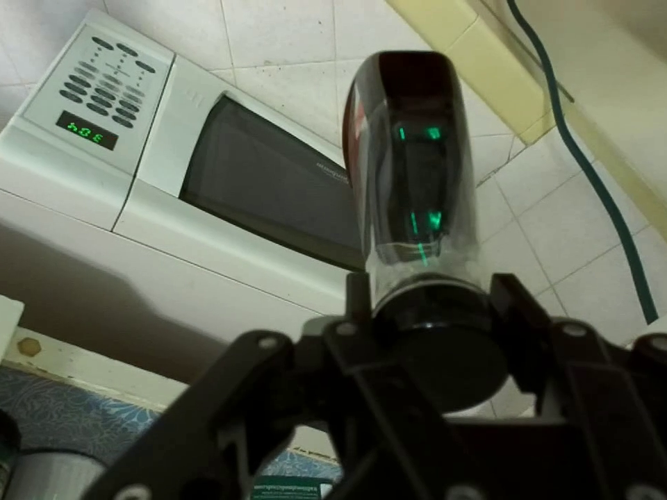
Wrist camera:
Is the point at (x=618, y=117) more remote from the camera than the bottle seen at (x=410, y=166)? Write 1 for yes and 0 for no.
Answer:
1
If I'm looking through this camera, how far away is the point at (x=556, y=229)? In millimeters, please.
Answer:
543 mm
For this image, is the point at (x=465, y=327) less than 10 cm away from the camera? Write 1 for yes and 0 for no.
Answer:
0
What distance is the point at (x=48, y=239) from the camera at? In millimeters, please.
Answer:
341 mm
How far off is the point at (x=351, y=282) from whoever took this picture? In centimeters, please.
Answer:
15.7 cm
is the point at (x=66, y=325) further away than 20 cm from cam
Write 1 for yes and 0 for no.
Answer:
1
